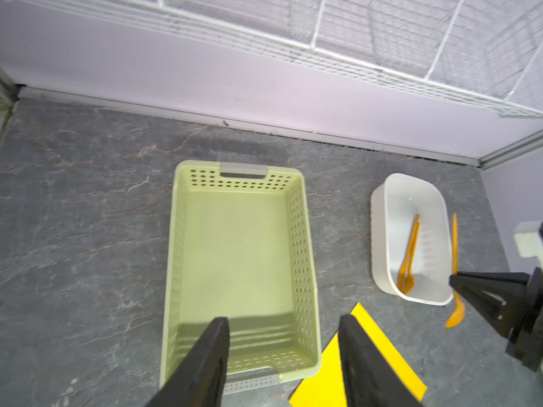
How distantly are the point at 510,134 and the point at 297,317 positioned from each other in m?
0.735

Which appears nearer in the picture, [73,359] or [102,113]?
[73,359]

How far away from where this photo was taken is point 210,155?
1.519ft

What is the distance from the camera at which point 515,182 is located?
64.4 centimetres

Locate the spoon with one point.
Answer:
(458, 310)

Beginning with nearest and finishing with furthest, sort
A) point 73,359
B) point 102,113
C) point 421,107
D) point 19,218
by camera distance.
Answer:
1. point 73,359
2. point 19,218
3. point 102,113
4. point 421,107

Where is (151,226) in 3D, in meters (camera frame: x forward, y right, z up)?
(0.399, -0.204, -0.036)

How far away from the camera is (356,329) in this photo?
0.079 meters

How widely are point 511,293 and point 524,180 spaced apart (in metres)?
0.598

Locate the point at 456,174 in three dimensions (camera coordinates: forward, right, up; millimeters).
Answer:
(640, 536, 77)

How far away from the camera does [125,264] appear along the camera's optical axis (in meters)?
0.375

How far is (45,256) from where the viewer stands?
0.353 meters

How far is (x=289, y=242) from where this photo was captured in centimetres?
44.3

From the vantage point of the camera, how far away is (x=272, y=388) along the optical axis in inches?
14.85

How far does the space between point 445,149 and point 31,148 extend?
0.951 metres

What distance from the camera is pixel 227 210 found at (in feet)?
1.433

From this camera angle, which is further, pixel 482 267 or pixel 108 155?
pixel 482 267

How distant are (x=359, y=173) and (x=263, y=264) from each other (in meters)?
0.310
